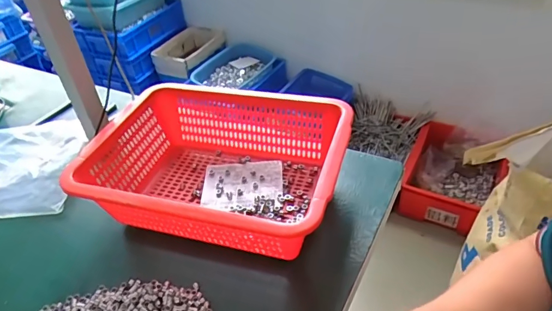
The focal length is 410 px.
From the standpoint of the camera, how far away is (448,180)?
155.6 centimetres

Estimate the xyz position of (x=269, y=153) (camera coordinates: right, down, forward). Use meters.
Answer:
(-0.009, -0.004, 0.596)

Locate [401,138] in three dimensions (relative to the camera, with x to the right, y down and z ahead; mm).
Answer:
(505, -69, 1660)

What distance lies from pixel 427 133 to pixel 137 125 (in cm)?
124.4

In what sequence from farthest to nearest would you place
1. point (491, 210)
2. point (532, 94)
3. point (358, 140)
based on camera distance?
point (358, 140) > point (532, 94) > point (491, 210)

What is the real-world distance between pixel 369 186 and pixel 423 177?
3.680ft

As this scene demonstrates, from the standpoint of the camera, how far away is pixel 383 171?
56.6cm

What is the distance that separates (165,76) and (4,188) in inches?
57.97

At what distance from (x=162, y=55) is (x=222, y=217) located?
166.8 cm

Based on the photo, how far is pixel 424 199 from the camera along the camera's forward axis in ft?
4.506

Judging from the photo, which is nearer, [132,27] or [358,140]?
[358,140]

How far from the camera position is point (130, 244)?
50.3 cm

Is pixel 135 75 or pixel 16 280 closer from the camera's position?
pixel 16 280

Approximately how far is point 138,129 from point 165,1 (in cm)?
166.8

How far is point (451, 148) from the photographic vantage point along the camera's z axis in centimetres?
156.9

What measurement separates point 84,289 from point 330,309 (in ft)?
0.914

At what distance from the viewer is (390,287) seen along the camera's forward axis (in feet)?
4.625

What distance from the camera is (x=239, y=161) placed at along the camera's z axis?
0.595m

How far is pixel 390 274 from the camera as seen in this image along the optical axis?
140.3 centimetres

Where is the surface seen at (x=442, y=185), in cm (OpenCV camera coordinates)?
(63.0, 11.2, 155.4)

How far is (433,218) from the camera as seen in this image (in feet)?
4.644

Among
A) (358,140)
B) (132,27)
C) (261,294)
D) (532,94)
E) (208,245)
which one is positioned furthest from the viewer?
(132,27)

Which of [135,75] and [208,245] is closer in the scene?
[208,245]
